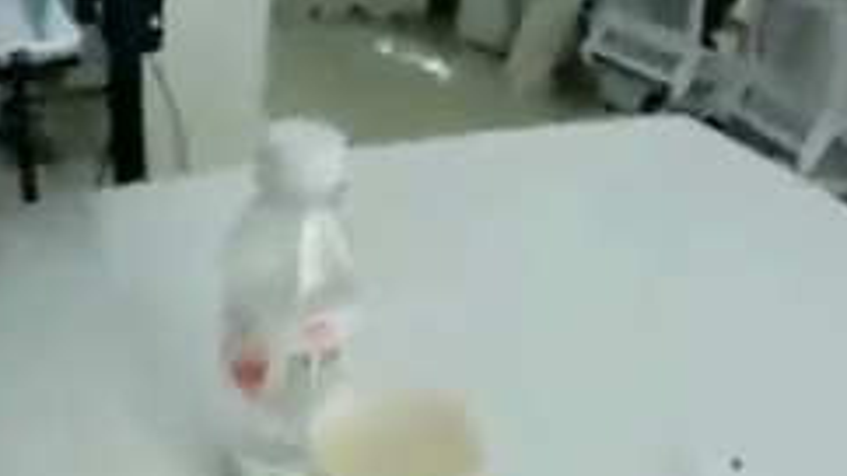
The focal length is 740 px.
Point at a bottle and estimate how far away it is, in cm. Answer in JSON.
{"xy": [285, 264], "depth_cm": 28.8}
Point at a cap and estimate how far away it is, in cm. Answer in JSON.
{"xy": [302, 159], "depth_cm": 26.9}
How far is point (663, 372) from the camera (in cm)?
46.6
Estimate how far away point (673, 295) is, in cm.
55.0
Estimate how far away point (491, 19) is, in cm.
403.4
